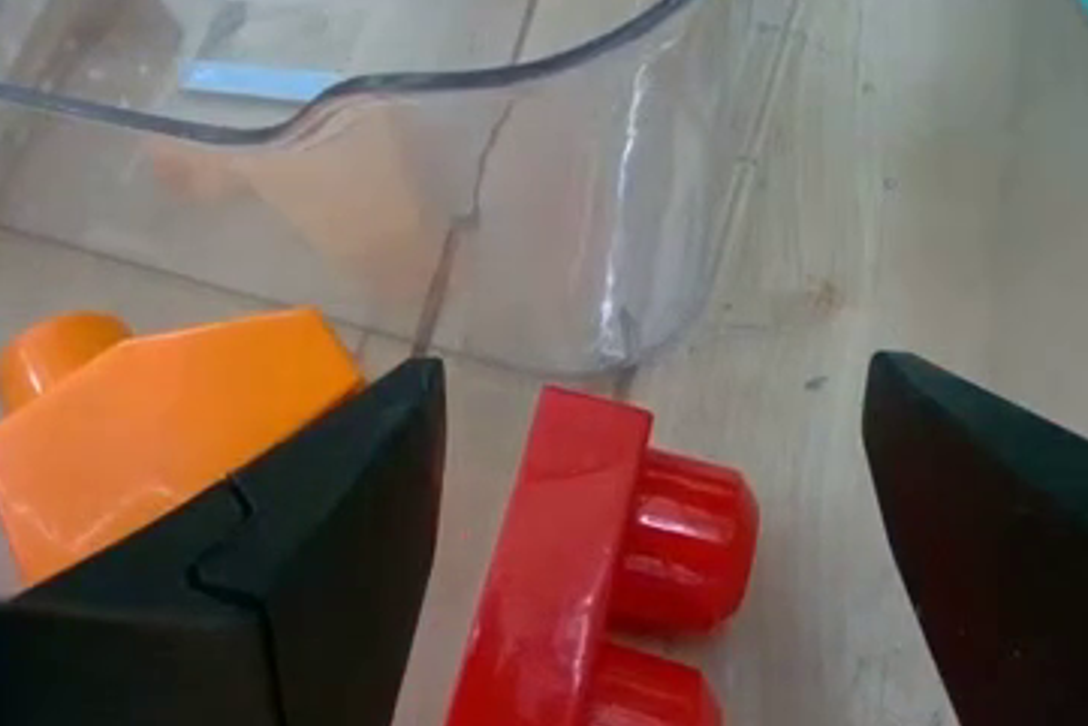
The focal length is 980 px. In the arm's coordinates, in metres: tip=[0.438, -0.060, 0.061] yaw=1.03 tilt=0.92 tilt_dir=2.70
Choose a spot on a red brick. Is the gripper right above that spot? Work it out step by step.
Red brick: at (604, 594)
Where the gripper would land: (679, 517)
Gap right in the image: about -0.011 m
Gap up in the image: about -0.013 m
Image right, in the arm's axes = (cos(yaw), sin(yaw)) = (cos(1.03), sin(1.03)) = (0.515, 0.857)
Image up, in the arm's axes = (-sin(yaw), cos(yaw)) = (-0.857, 0.515)
Move = gap right * image right + gap up * image up = -0.011 * (0.515, 0.857) + (-0.013) * (-0.857, 0.515) = (0.005, -0.016) m
Target = tip + move = (0.438, -0.060) + (0.005, -0.016) = (0.443, -0.076) m
Distance to move = sqrt(0.005^2 + (-0.016)^2) = 0.017 m
Lined up (within 0.02 m)? 0.017 < 0.02, so yes
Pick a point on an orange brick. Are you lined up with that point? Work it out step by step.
Orange brick: at (158, 411)
Where the gripper would land: (679, 517)
Gap right in the image: about -0.089 m
Gap up in the image: about 0.020 m
Image right, in the arm's axes = (cos(yaw), sin(yaw)) = (cos(1.03), sin(1.03)) = (0.515, 0.857)
Image up, in the arm's axes = (-sin(yaw), cos(yaw)) = (-0.857, 0.515)
Move = gap right * image right + gap up * image up = -0.089 * (0.515, 0.857) + 0.020 * (-0.857, 0.515) = (-0.063, -0.066) m
Target = tip + move = (0.438, -0.060) + (-0.063, -0.066) = (0.375, -0.126) m
Distance to move = sqrt((-0.063)^2 + (-0.066)^2) = 0.091 m
Lined up (within 0.02 m)? 0.091 >= 0.02, so no
